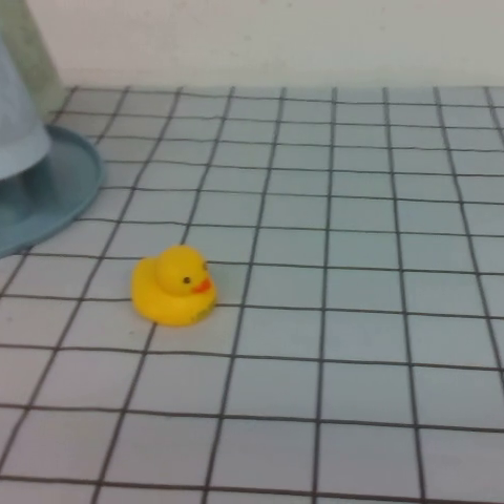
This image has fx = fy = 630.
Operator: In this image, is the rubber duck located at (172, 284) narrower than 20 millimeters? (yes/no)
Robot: no
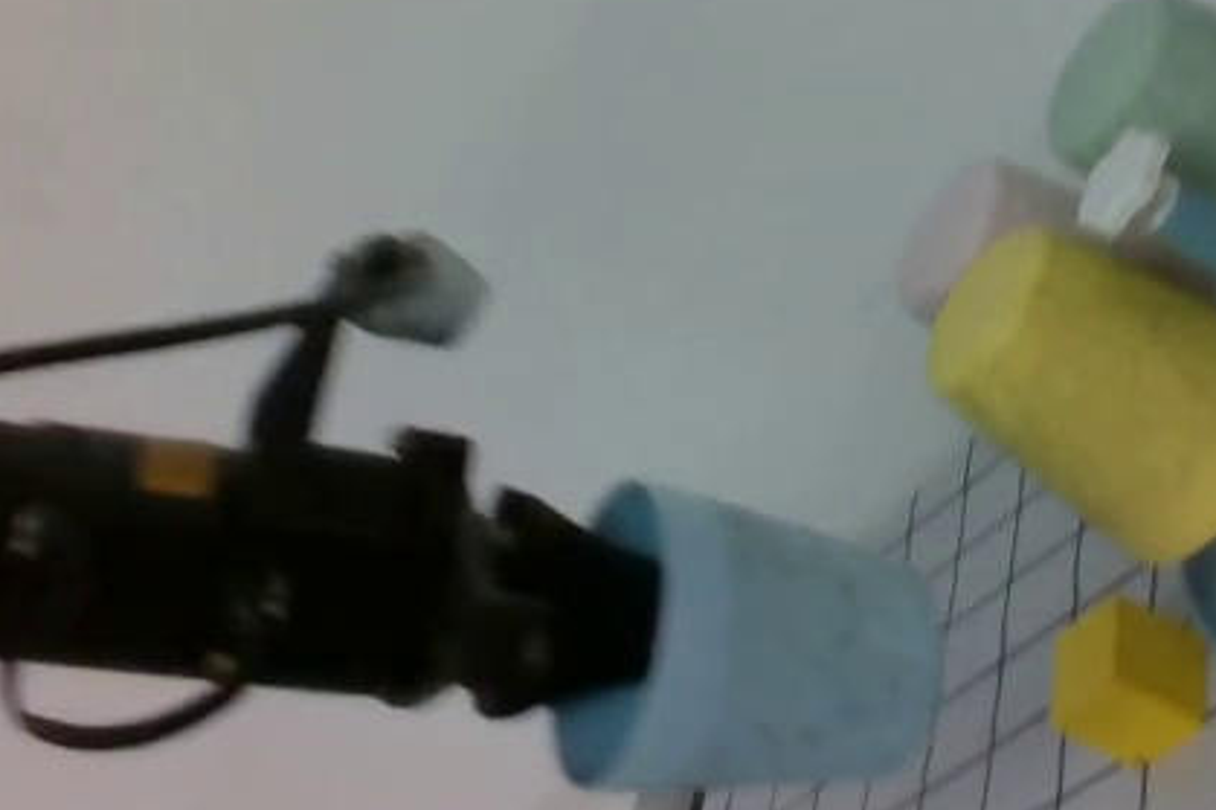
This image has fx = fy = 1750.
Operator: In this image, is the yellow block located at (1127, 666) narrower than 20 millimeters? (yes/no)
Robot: no
